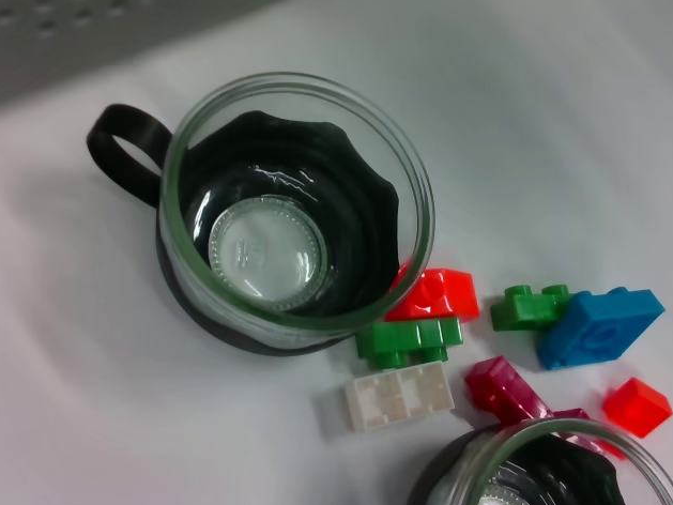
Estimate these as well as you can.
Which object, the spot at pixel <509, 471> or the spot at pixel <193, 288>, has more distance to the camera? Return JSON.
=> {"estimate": "spot at pixel <509, 471>"}
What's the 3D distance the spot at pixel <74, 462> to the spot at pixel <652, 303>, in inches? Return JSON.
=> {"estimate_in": 7.4}
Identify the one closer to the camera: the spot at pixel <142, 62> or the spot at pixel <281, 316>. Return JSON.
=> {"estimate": "spot at pixel <281, 316>"}
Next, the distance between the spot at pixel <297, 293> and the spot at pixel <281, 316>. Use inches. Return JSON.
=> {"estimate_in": 2.0}
